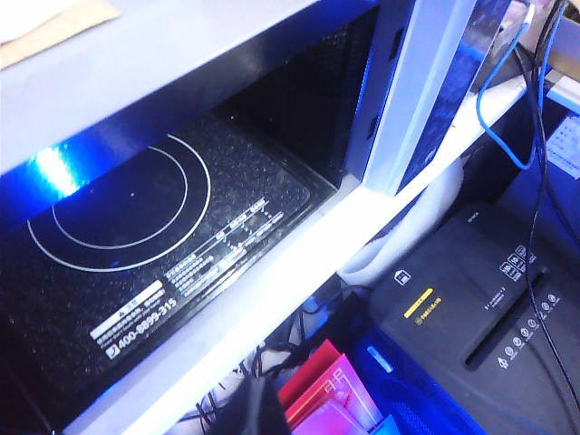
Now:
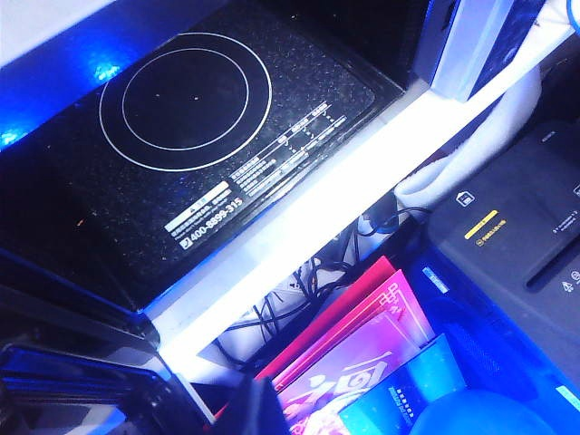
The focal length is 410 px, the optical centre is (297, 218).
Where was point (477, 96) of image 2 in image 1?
[403, 191]
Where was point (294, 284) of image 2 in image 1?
[238, 369]
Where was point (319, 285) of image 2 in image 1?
[264, 369]
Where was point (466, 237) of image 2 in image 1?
[405, 316]
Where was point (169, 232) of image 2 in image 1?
[95, 339]
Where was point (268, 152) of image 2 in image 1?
[206, 249]
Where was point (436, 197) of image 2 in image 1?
[376, 275]
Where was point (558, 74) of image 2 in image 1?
[477, 161]
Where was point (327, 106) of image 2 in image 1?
[265, 202]
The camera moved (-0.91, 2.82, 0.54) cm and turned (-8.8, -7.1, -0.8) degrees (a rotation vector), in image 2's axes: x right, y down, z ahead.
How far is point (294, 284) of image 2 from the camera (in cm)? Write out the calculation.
In image 1: (238, 369)
Lens distortion: small
Corrected for the turn = (238, 369) rotated by (8.8, 7.1, 0.8) degrees = (289, 299)
Parallax in y = 299 − 284 = 15 px
Pixels from centre = 299 − 218 = 81 px
Depth = (focal length × move down − pixels from centre × move ahead) / parallax = (410 × 2.82 − 81 × 0.54) / 15 = (1156.2 − 43.74) / 15 = 1112.46 / 15 = 74.2 cm
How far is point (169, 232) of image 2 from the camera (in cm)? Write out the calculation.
In image 1: (95, 339)
Lens distortion: small
Corrected for the turn = (95, 339) rotated by (8.8, 7.1, 0.8) degrees = (159, 266)
Parallax in y = 266 − 232 = 34 px
Pixels from centre = 266 − 218 = 48 px
Depth = (focal length × move down − pixels from centre × move ahead) / parallax = (410 × 2.82 − 48 × 0.54) / 34 = (1156.2 − 25.92) / 34 = 1130.28 / 34 = 33.2 cm
